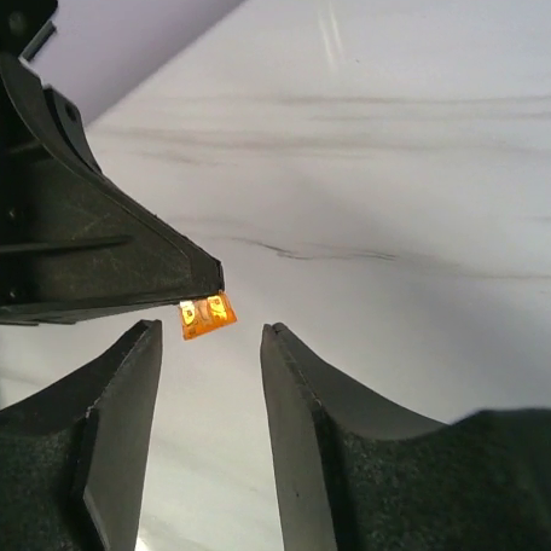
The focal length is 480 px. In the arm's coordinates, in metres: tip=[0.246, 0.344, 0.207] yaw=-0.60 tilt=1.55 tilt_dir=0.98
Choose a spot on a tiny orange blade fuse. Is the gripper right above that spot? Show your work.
Tiny orange blade fuse: pixel (207, 314)
Going straight down, the gripper lands at: (326, 485)
Error right in the image ≈ 0.000 m
Error up in the image ≈ 0.010 m
Image right, in the arm's axes = (cos(yaw), sin(yaw)) = (cos(-0.60), sin(-0.60)) = (0.825, -0.565)
Image up, in the arm's axes = (-sin(yaw), cos(yaw)) = (0.565, 0.825)
Move = error right × image right + error up × image up = 0.000 × (0.825, -0.565) + 0.010 × (0.565, 0.825) = (0.006, 0.008) m
Goal = tip + move = (0.246, 0.344) + (0.006, 0.008) = (0.252, 0.352) m
Length of the move = √(0.006² + 0.008²) = 0.010 m
Lined up (within 0.02 m)? 0.010 < 0.02, so yes
